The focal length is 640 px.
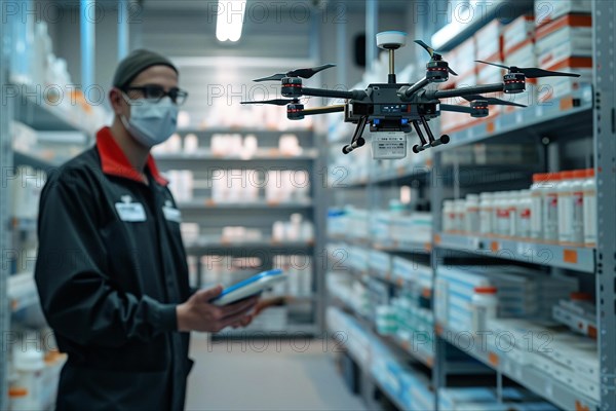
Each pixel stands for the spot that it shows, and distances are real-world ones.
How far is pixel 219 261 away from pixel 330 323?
1546 mm

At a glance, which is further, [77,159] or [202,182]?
[202,182]

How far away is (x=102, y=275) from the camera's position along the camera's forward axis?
1.72 metres

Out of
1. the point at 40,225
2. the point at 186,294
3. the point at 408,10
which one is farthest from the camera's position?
the point at 408,10

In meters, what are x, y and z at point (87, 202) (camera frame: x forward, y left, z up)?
(1.79, 0.61, 0.01)

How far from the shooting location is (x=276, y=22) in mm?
7477

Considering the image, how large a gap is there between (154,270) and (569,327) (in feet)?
4.86

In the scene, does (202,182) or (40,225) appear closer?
(40,225)

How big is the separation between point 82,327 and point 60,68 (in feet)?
9.16

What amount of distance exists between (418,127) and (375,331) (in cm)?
399

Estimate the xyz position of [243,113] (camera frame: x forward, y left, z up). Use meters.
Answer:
(7.05, 0.70, 1.01)

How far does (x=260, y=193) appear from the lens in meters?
7.13

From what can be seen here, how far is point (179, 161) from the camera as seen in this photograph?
7.53 m

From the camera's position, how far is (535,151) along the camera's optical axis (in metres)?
3.06

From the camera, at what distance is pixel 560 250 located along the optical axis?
1.79 meters

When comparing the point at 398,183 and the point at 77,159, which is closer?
the point at 77,159

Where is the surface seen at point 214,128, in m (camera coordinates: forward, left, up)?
(7.18, 1.05, 0.85)

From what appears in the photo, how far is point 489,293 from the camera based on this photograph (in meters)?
2.50

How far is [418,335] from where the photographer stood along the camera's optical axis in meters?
3.35

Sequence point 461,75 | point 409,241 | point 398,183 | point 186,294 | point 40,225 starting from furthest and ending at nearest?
point 398,183 → point 409,241 → point 461,75 → point 186,294 → point 40,225

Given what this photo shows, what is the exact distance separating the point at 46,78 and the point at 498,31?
250cm

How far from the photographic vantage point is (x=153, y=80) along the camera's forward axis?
6.52ft

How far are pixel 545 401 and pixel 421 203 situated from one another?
1623mm
